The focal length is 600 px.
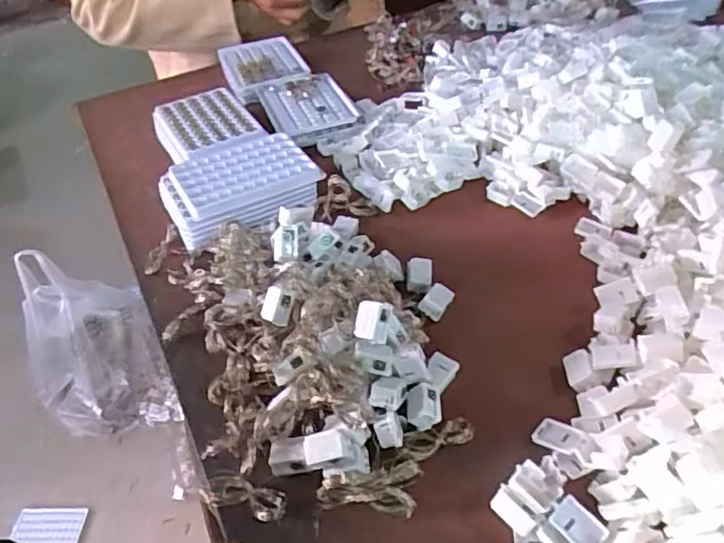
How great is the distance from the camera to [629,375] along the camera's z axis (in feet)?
1.244

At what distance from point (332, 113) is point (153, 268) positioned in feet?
0.891

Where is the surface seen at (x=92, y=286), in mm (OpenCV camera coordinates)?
(-530, 29, 1173)

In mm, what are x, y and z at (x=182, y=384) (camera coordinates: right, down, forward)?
(-130, 81, 429)

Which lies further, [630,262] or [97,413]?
[97,413]

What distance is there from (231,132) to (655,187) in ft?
1.374

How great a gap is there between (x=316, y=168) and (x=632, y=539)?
0.396 metres

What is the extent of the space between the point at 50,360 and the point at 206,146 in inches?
34.64

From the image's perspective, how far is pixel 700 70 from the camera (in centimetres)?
62.8

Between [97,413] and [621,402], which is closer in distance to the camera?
[621,402]

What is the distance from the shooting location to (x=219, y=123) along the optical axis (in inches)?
25.75

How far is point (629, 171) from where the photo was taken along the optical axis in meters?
0.528

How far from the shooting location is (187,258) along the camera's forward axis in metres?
0.523

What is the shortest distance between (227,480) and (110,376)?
95.7 centimetres

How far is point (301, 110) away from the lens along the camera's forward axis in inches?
26.82

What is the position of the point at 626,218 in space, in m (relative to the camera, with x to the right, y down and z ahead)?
(0.228, -0.046, 0.514)

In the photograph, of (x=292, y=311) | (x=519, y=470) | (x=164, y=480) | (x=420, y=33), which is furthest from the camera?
(x=164, y=480)

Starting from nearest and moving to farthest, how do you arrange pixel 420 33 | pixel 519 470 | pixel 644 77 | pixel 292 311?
pixel 519 470 < pixel 292 311 < pixel 644 77 < pixel 420 33

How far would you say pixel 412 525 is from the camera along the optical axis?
347 mm

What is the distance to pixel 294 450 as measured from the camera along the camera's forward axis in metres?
0.369

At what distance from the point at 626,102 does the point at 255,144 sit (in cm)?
35.7

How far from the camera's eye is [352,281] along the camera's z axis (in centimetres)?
43.8

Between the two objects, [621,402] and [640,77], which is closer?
[621,402]
